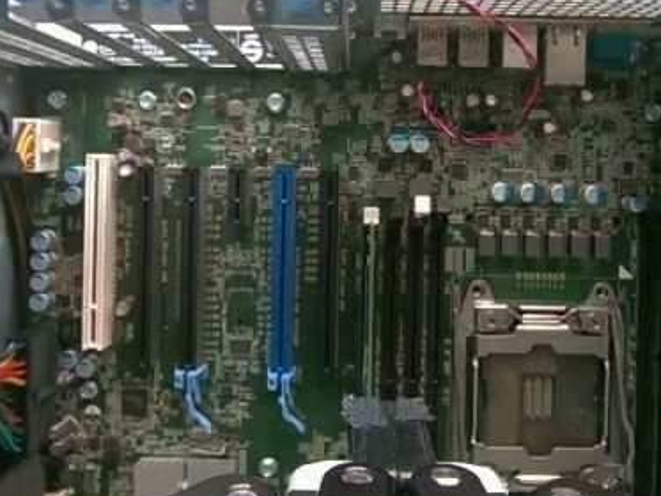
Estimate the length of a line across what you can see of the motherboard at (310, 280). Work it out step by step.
True size ≈ 27.5 cm
Edge pixels: (30, 306), (639, 251)
Size in the image = √((639 − 30)² + (306 − 251)²) = 611 px
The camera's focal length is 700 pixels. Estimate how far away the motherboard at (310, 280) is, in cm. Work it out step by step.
Distance from the camera = focal length × true size / size in the image = 700 × 27.5 / 611 = 31.5 cm
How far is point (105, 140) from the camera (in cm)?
31.9
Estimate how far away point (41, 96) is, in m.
0.319
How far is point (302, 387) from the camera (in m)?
0.316
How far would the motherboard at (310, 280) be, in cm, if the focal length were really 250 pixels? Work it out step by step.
Distance from the camera = focal length × true size / size in the image = 250 × 27.5 / 611 = 11.3 cm
